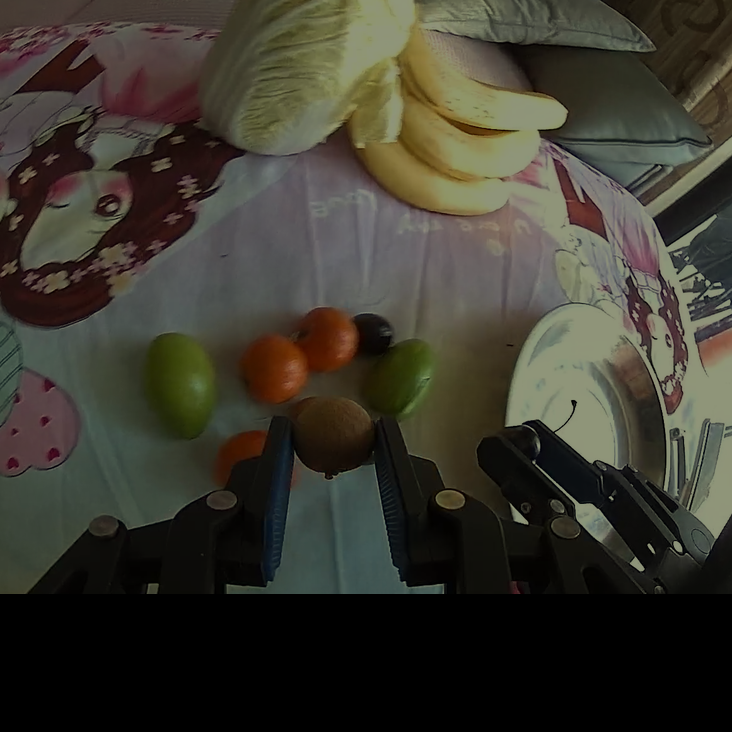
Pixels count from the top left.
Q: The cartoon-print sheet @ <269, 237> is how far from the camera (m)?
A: around 0.246 m
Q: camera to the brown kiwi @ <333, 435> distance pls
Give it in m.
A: around 0.105 m
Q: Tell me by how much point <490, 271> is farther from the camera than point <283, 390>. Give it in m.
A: around 0.115 m
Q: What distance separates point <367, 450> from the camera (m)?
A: around 0.109 m
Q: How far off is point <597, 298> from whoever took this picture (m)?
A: around 0.344 m
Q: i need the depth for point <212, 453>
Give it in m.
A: around 0.180 m
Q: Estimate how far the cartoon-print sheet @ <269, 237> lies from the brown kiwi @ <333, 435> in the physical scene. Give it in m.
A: around 0.170 m
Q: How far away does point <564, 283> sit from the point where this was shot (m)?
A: around 0.331 m
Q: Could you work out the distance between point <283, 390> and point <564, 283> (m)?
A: around 0.277 m
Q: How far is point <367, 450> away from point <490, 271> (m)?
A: around 0.229 m
